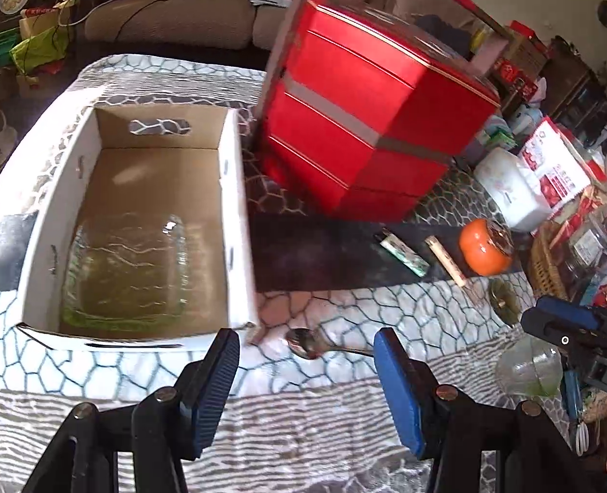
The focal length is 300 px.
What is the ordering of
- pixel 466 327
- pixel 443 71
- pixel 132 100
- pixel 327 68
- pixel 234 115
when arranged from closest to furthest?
pixel 443 71
pixel 327 68
pixel 234 115
pixel 466 327
pixel 132 100

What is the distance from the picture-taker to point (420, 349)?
29.5cm

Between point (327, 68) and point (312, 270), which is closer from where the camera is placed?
point (327, 68)

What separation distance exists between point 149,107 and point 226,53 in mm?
763

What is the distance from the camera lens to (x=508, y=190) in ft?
1.602

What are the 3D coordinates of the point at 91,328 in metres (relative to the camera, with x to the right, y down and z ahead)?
(-0.173, 0.064, 0.192)

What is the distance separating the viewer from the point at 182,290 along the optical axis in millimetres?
248

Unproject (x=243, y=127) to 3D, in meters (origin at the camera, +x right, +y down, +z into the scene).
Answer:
(-0.086, -0.171, 0.402)

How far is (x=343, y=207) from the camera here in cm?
34.0

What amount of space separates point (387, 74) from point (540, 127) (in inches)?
22.83

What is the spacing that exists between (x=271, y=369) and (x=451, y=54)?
1.285ft

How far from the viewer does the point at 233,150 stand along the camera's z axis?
273 millimetres

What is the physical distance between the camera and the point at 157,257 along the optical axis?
25.5cm

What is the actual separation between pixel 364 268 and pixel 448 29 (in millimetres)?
1575

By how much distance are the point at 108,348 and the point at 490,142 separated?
0.752m

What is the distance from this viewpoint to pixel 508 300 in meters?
0.392

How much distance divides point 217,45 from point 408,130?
0.892 meters

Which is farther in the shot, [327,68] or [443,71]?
[327,68]

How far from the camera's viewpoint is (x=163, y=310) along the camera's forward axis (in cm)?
23.2

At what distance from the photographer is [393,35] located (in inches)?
7.61

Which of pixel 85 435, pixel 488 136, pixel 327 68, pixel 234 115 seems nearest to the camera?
pixel 85 435

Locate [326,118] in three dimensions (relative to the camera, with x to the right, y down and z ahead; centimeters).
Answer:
(2.2, -12.4, 27.1)

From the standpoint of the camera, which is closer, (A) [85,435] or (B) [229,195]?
(A) [85,435]
